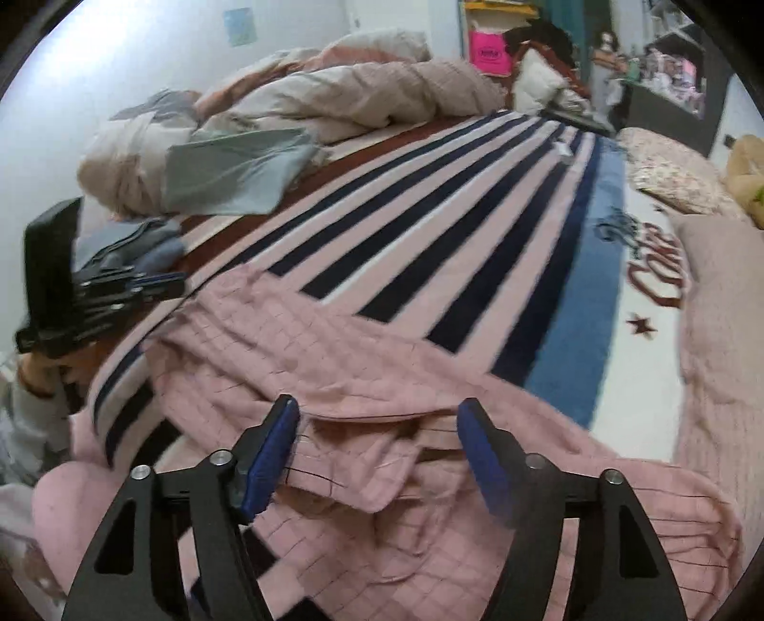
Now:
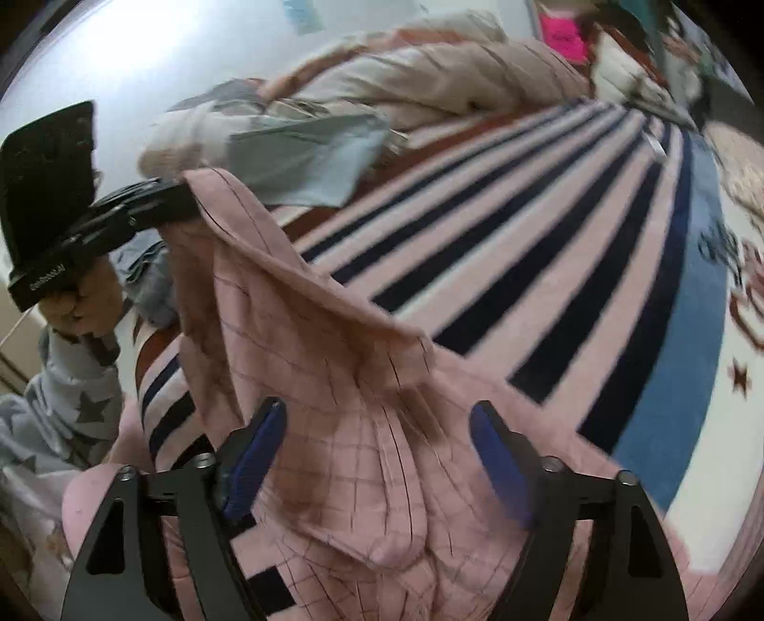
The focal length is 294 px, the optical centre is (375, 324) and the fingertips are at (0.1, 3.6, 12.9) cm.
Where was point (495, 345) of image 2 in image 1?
[409, 314]
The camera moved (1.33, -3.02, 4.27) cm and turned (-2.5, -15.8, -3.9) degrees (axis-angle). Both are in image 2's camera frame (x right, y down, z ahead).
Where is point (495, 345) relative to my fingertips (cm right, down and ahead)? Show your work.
Match in image 1: (409, 314)
Lens distortion: small
With the camera's turn undone = (409, 314) rotated by (2.5, 15.8, 3.9) degrees = (497, 305)
Shift in y = 305 - 345 = -40 px
Pixels from centre = 305 - 324 = -19 px
Depth = (focal length · move down - pixels from centre · move ahead) / shift = (294 · (-3.02) - (-19) · 4.27) / (-40) = (-887.88 - (-81.13)) / (-40) = -806.75 / (-40) = 20.2 cm
Right of the camera ≈ 8.8 cm
Down from the camera ≈ 1.5 cm
Offset = (right, down, depth) - fingertips = (8.8, 1.5, 20.2) - (0.1, 3.6, 12.9) = (8.7, -2.1, 7.3) cm
If I closed now, would that point be between the fingertips? no
